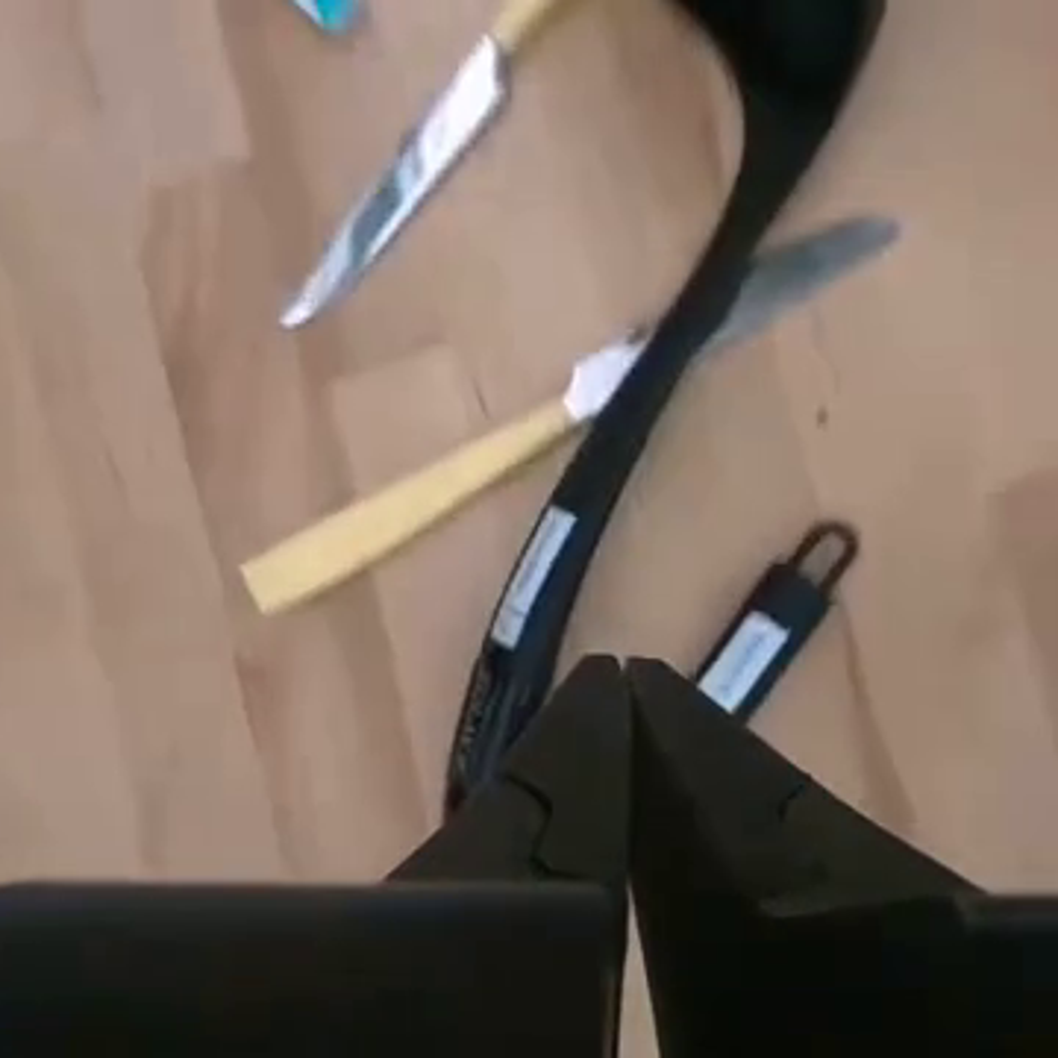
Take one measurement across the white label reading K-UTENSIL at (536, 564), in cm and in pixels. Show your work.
Real span ≈ 4.0 cm
Opposite edges: (499, 641), (563, 509)
Span in pixels = √((563 − 499)² + (641 − 509)²) = 147 px
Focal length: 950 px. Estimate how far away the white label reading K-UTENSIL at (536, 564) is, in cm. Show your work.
Depth = focal length × real span ÷ span in pixels = 950 × 4.0 ÷ 147 = 25.9 cm
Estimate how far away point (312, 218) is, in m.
0.30
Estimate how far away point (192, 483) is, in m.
0.30
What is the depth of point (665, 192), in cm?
28.2
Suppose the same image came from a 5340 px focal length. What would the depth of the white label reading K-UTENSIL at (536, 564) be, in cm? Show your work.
Depth = focal length × real span ÷ span in pixels = 5340 × 4.0 ÷ 147 = 145.3 cm
